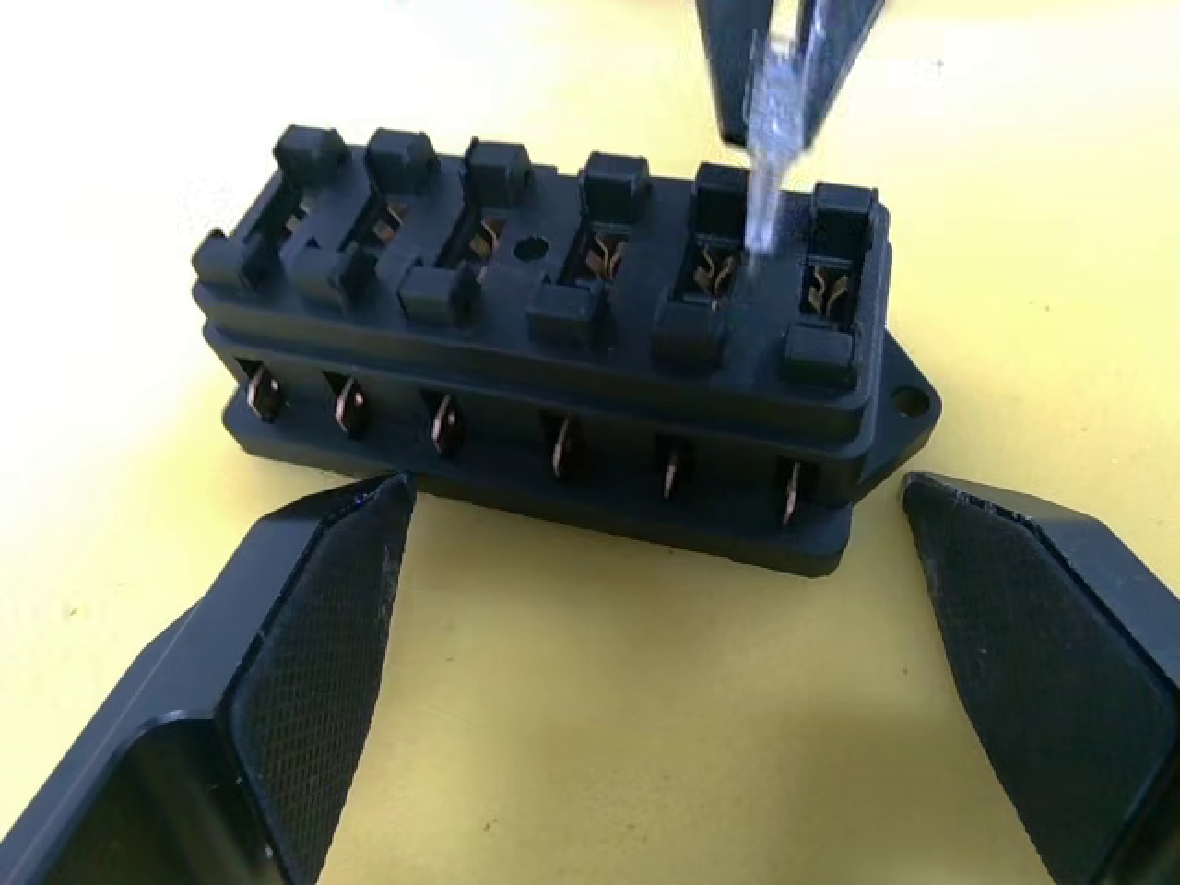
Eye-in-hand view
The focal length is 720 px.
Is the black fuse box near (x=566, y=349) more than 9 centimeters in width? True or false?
False.

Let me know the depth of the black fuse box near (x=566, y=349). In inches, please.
3.2 inches.

